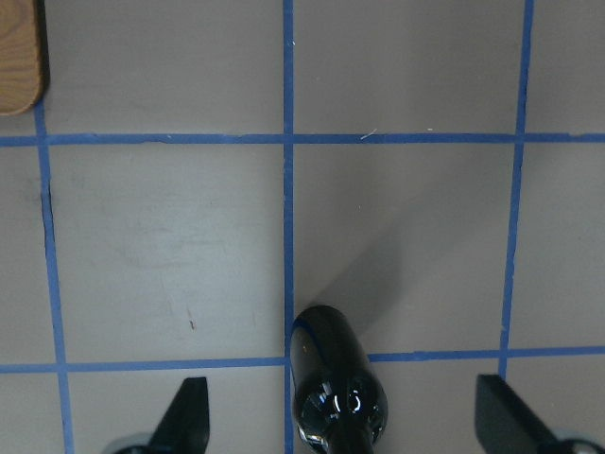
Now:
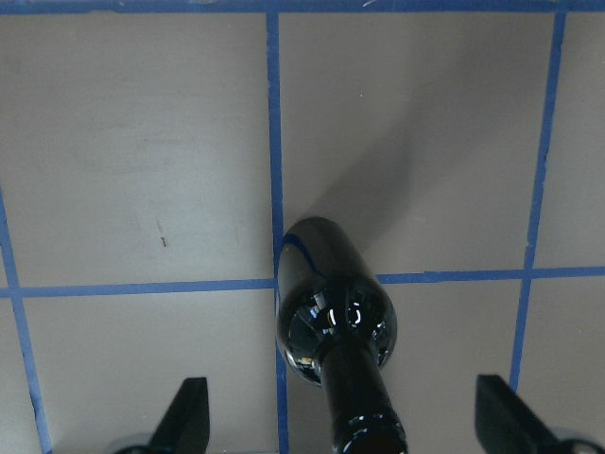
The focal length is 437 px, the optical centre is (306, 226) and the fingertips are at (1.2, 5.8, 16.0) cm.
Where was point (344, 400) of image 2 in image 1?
out of view
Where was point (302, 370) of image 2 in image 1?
[312, 444]
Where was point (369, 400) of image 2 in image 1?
out of view
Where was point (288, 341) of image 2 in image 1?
[301, 420]
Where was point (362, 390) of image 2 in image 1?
out of view
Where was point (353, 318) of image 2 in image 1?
[353, 405]
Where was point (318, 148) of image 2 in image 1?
[323, 248]
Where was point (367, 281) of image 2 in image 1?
[364, 372]
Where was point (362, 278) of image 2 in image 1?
[360, 369]
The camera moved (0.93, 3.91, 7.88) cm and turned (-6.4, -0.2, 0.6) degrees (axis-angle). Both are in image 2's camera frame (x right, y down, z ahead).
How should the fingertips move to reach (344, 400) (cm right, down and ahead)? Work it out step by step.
Same point in image 1: out of view, so can't triangulate
Estimated depth ≈ 18.8 cm
Right of the camera = (x - centre x) × depth / focal length = (344 - 306) × 18.8 / 437 = 1.6 cm
Down from the camera = (y - centre y) × depth / focal length = (400 - 226) × 18.8 / 437 = 7.5 cm
Offset = (right, down, depth) - fingertips = (1.6, 7.5, 18.8) - (1.2, 5.8, 16.0) = (0.4, 1.7, 2.8) cm
Is that point where the fingertips would close? no
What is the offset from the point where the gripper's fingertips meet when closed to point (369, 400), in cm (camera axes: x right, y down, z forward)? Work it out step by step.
Same point in image 1: out of view, so can't triangulate
Estimated depth ≈ 18.4 cm
Right of the camera = (x - centre x) × depth / focal length = (369 - 306) × 18.4 / 437 = 2.7 cm
Down from the camera = (y - centre y) × depth / focal length = (400 - 226) × 18.4 / 437 = 7.3 cm
Offset = (right, down, depth) - fingertips = (2.7, 7.3, 18.4) - (1.2, 5.8, 16.0) = (1.5, 1.5, 2.4) cm
Is that point where the fingertips would close? no
